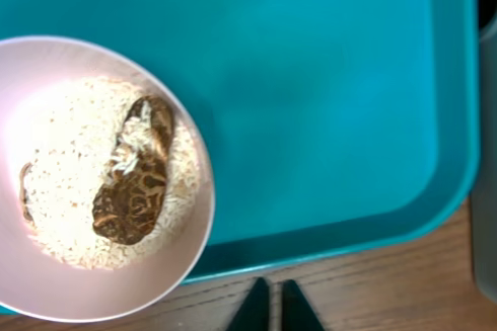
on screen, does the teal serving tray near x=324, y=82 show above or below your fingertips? above
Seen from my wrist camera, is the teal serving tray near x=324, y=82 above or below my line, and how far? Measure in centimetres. 4.1 centimeters up
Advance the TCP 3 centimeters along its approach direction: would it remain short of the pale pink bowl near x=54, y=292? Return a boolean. true
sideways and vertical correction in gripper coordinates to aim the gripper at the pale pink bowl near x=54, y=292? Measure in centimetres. 10.4 centimeters left; 4.3 centimeters down
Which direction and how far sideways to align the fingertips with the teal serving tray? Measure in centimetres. 2.6 centimeters right
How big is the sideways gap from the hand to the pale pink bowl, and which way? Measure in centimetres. 10.4 centimeters left
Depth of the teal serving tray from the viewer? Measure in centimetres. 17.7 centimeters
